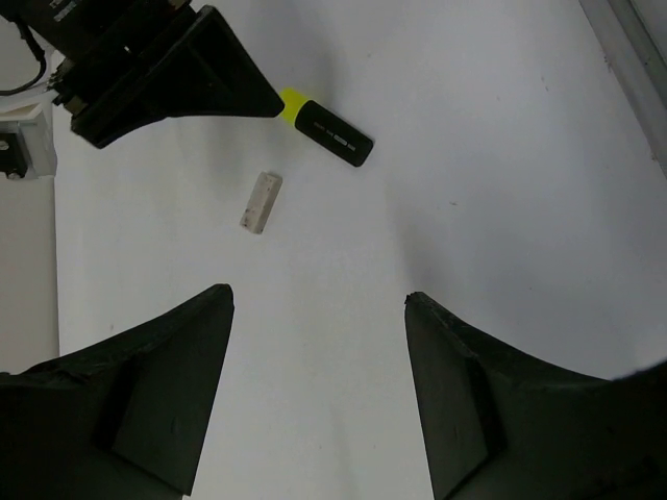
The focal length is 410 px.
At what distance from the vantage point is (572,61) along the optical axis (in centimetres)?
24.4

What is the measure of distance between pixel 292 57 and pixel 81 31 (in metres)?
0.201

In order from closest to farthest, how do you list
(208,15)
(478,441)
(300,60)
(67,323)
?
(478,441) < (208,15) < (300,60) < (67,323)

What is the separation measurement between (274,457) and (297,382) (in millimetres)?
68

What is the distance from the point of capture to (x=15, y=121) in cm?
22.8

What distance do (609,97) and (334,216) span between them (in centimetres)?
19.5

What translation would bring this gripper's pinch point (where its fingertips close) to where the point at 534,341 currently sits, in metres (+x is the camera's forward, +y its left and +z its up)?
(0.089, -0.124, -0.035)

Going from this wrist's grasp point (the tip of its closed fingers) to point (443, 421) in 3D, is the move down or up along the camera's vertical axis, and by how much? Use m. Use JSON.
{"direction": "down", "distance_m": 0.024}

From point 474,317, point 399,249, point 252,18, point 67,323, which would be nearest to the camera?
point 474,317

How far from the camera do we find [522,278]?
246 mm

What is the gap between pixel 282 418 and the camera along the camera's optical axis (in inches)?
13.26

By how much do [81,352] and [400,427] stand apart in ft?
0.777

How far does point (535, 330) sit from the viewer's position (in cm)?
23.9

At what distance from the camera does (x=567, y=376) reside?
2.86 inches

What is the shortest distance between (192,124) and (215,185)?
0.089 meters

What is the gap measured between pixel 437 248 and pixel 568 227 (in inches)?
3.12

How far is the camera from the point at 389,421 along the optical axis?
284mm

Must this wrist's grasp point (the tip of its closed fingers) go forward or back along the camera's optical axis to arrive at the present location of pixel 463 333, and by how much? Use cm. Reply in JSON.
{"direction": "back", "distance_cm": 4.9}

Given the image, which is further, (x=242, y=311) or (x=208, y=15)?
(x=242, y=311)

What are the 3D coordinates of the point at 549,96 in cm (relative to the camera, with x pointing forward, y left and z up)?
(24.9, -13.3, 9.7)

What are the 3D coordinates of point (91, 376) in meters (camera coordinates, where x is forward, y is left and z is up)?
(0.068, 0.041, -0.021)

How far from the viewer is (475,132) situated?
0.894ft

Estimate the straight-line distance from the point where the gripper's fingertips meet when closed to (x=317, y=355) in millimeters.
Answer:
186

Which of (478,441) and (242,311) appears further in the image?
(242,311)

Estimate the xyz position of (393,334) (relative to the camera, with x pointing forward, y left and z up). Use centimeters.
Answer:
(28.9, -4.2, -5.7)

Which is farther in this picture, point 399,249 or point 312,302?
point 312,302

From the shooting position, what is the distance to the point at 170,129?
47.7 centimetres
